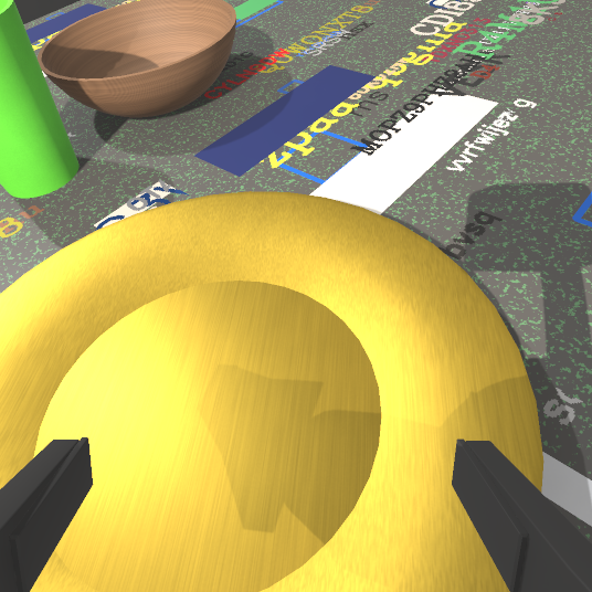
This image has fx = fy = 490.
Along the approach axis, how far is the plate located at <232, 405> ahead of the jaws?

Around 2.4 inches.

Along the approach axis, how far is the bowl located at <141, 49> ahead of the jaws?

Around 13.4 inches.

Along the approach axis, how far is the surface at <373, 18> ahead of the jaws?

Around 14.6 inches.

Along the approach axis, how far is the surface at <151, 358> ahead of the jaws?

Around 3.4 inches.

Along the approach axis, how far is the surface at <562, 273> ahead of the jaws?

Around 3.9 inches.

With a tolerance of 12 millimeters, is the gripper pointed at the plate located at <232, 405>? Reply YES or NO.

NO.

